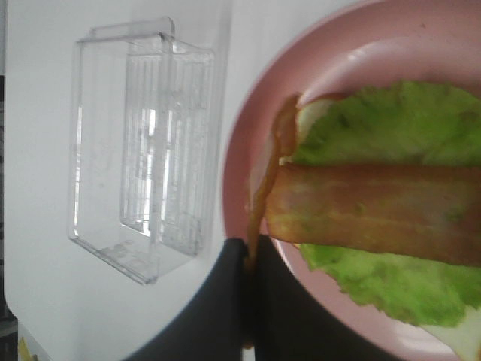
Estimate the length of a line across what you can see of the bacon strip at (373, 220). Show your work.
Actual span ≈ 4.2 cm
Edge pixels: (372, 251), (376, 165)
Span in pixels = √((376 − 372)² + (251 − 165)²) = 86 px
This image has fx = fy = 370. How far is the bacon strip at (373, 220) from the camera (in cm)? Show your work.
Distance = focal length × actual span ÷ span in pixels = 370 × 4.2 ÷ 86 = 18.1 cm
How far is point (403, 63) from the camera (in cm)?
19.6
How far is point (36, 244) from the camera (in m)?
0.552
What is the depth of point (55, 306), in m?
0.520
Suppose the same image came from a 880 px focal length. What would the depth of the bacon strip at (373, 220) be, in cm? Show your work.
Distance = focal length × actual span ÷ span in pixels = 880 × 4.2 ÷ 86 = 43.0 cm
